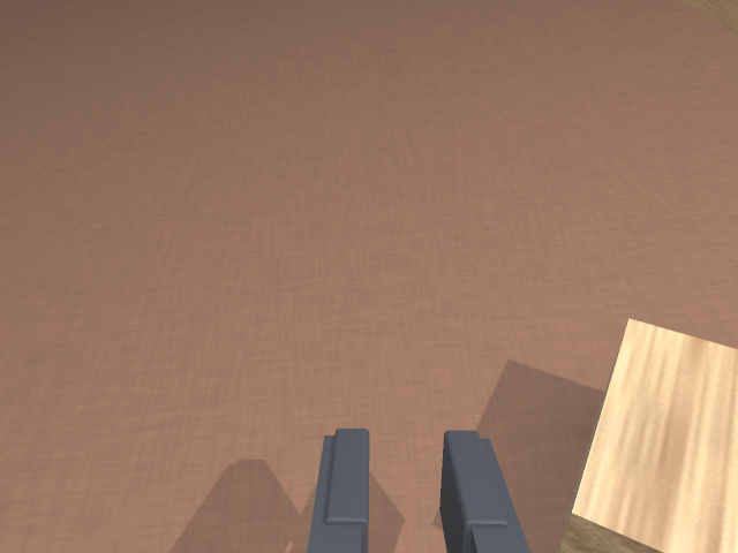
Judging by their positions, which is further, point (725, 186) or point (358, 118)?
point (358, 118)

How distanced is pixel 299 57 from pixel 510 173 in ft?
0.802

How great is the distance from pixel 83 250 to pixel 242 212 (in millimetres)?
85

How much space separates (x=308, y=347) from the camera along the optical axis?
23.4 centimetres

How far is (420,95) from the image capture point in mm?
402

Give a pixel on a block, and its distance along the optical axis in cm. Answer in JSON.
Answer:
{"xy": [661, 451], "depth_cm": 13.9}

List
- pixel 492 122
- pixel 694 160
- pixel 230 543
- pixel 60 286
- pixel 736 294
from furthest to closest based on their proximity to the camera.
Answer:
pixel 492 122, pixel 694 160, pixel 60 286, pixel 736 294, pixel 230 543

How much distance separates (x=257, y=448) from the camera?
0.658ft

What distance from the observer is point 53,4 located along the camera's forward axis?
0.660m

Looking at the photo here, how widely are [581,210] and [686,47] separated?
23.5cm

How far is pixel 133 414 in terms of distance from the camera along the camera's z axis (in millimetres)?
216

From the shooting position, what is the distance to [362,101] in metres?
0.401

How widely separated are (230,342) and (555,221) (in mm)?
168

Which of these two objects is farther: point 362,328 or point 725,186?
point 725,186

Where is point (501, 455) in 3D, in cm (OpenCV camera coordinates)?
(4.5, 6.1, 19.1)

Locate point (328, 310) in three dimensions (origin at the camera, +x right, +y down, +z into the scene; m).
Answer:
(-0.018, 0.015, 0.249)

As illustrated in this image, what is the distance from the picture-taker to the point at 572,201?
29.4 cm

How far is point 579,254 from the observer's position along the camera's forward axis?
0.863 ft
